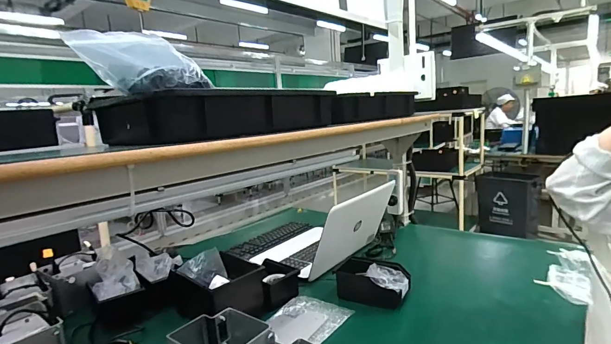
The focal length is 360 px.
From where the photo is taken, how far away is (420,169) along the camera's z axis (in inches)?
111.23

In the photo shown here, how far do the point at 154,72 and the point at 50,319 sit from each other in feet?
1.772

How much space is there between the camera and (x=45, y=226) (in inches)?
16.34

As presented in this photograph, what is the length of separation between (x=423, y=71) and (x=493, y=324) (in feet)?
2.857

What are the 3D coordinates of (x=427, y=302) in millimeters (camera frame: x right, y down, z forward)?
(295, 316, 885)

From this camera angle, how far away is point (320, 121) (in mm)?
794

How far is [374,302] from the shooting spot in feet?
2.975

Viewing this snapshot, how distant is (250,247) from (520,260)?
830mm

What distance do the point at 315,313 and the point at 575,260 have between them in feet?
2.404

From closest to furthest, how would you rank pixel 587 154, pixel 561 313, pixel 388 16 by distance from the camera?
pixel 587 154
pixel 561 313
pixel 388 16

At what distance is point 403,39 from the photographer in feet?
4.325

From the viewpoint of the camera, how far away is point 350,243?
109.2 cm

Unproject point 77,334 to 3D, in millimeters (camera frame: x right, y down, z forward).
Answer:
(-516, 367, 826)

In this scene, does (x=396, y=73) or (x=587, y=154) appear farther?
(x=396, y=73)

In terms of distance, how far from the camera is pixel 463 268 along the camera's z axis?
3.416 ft

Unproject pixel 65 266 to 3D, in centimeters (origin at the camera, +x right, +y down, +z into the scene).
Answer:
(-64.3, 25.3, 97.7)

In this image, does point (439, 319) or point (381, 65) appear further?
point (381, 65)

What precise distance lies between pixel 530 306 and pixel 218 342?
68.0 cm

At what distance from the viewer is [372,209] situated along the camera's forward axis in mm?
1143

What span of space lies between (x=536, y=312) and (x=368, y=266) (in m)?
0.371

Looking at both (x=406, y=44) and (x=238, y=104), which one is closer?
(x=238, y=104)

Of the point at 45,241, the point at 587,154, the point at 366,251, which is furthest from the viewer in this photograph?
the point at 366,251

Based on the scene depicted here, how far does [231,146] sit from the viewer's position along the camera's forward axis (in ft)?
1.888
